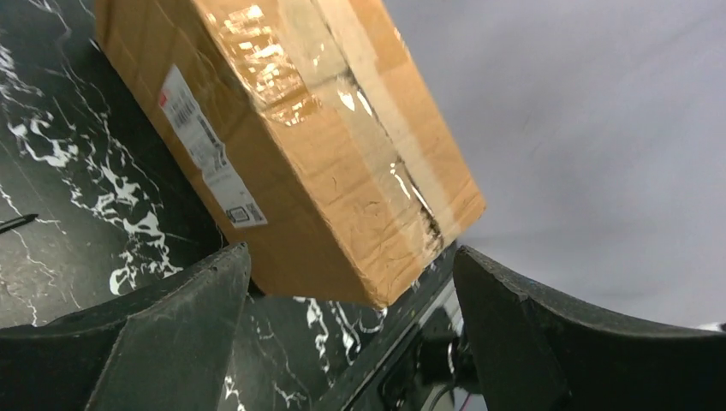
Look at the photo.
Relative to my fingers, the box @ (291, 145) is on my left.
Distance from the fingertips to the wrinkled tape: 11.1 centimetres.
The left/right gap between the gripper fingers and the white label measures 10.8 centimetres to the left.
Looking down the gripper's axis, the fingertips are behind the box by 7.5 centimetres.
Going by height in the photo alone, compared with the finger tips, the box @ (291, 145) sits higher.
